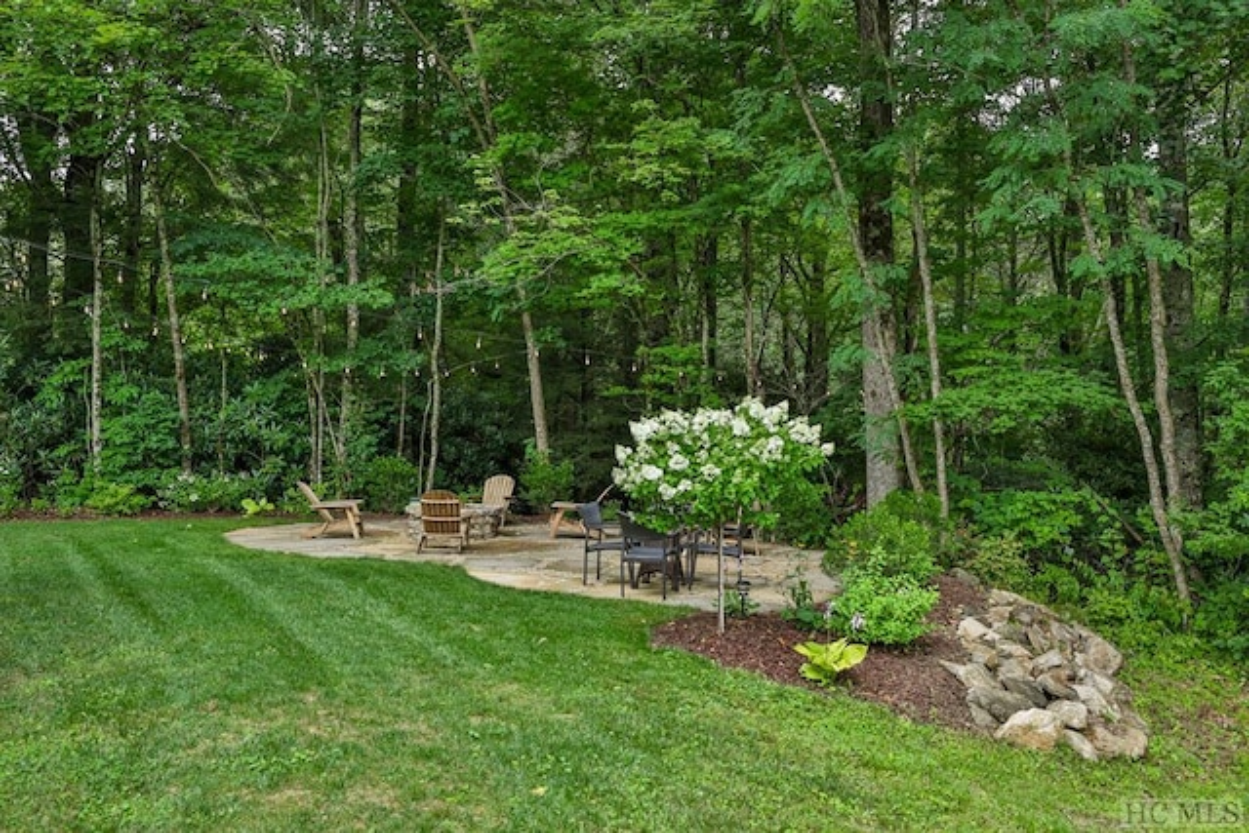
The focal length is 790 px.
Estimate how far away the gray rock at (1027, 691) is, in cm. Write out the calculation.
Opposite edges: (1001, 676), (1048, 704)
Real size ≈ 34.0 cm
Apparent size = √((1048 − 1001)² + (704 − 676)²) = 55 px
Distance = focal length × real size ÷ apparent size = 790 × 34.0 ÷ 55 = 488.4 cm
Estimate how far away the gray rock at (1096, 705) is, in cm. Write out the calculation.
Opposite edges: (1074, 684), (1117, 721)
Real size ≈ 35.6 cm
Apparent size = √((1117 − 1074)² + (721 − 684)²) = 57 px
Distance = focal length × real size ÷ apparent size = 790 × 35.6 ÷ 57 = 493.4 cm
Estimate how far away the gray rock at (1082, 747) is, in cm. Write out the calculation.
Opposite edges: (1063, 730), (1098, 760)
Real size ≈ 26.3 cm
Apparent size = √((1098 − 1063)² + (760 − 730)²) = 46 px
Distance = focal length × real size ÷ apparent size = 790 × 26.3 ÷ 46 = 451.7 cm
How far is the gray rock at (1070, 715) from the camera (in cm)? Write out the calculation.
Opposite edges: (1046, 707), (1089, 713)
Real size ≈ 25.4 cm
Apparent size = √((1089 − 1046)² + (713 − 707)²) = 43 px
Distance = focal length × real size ÷ apparent size = 790 × 25.4 ÷ 43 = 466.7 cm
